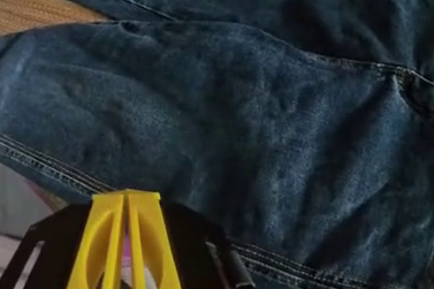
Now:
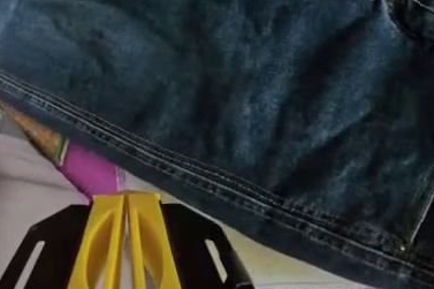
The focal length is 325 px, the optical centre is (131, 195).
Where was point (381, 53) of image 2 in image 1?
[394, 128]
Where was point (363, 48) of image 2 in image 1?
[379, 124]
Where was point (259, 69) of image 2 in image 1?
[285, 145]
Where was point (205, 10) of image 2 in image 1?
[231, 87]
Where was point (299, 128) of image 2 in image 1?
[326, 201]
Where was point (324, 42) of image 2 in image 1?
[343, 116]
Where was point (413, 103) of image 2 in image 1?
[421, 171]
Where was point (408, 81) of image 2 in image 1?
[416, 152]
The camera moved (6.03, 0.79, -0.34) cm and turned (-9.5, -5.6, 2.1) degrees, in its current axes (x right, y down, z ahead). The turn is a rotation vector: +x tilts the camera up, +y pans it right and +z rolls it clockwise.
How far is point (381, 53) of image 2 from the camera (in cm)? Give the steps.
In image 1: (394, 128)
Lens distortion: too large to triangulate
Depth ≈ 21.7 cm
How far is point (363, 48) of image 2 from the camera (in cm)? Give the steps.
In image 1: (379, 124)
Lens distortion: too large to triangulate
Depth ≈ 22.5 cm
